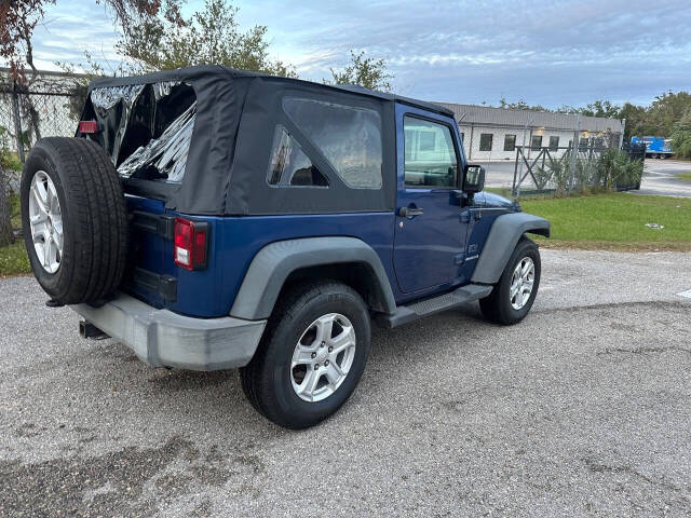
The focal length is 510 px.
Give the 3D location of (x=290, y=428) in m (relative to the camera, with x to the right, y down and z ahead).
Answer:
(-0.32, 0.99, 2.96)

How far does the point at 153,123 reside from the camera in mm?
3033

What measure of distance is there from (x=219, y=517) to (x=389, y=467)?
889 mm

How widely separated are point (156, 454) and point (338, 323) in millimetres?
1233

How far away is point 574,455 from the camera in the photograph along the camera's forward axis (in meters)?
2.84

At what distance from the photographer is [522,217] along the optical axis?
15.8 ft

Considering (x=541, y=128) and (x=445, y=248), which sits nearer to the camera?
(x=445, y=248)

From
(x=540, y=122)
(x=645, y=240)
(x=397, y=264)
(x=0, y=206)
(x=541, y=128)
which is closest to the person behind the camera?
(x=397, y=264)

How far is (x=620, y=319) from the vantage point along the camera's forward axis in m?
5.20

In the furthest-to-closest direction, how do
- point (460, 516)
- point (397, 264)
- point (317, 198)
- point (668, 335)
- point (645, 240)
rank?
point (645, 240)
point (668, 335)
point (397, 264)
point (317, 198)
point (460, 516)

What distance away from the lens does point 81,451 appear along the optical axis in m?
2.71

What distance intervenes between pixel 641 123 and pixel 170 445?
269 feet

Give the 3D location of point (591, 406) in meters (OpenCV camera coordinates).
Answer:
(1.64, 0.99, 3.41)

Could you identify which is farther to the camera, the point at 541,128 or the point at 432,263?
the point at 541,128

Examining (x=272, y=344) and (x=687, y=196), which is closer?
(x=272, y=344)

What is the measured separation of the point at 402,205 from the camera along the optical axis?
11.4ft

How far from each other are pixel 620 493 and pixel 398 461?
110 centimetres

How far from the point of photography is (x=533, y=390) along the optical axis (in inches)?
142

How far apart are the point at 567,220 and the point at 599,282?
530 cm

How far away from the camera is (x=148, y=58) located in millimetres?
11211

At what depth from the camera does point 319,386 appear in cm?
313

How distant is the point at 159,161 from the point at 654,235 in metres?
10.1

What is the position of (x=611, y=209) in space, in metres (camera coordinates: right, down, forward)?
(7.06, -1.30, 13.51)
